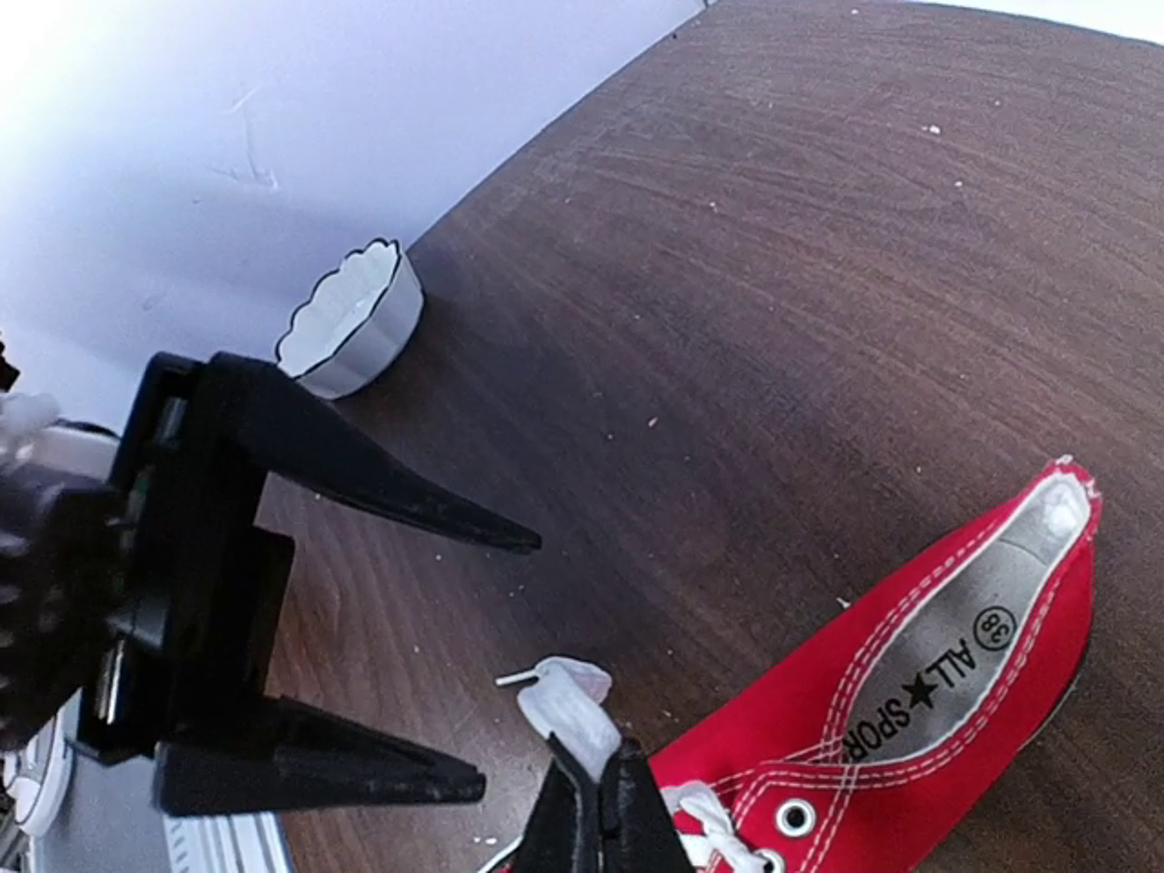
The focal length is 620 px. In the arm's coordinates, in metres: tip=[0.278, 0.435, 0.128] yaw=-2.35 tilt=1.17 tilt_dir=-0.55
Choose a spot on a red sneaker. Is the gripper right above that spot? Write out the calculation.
Red sneaker: pixel (766, 792)
Spot straight below the gripper: (719, 791)
Offset right in the image ≈ 0.012 m
Offset up in the image ≈ -0.002 m
Image right, in the arm's axes = (cos(yaw), sin(yaw)) = (cos(-2.35), sin(-2.35)) = (-0.703, -0.711)
Image up, in the arm's axes = (-sin(yaw), cos(yaw)) = (0.711, -0.703)
Move = offset right × image right + offset up × image up = 0.012 × (-0.703, -0.711) + (-0.002) × (0.711, -0.703) = (-0.010, -0.007) m
Target = tip + move = (0.278, 0.435) + (-0.010, -0.007) = (0.268, 0.428) m
Distance to move = √((-0.010)² + (-0.007)²) = 0.012 m
Lined up (within 0.02 m)? 0.012 < 0.02, so yes
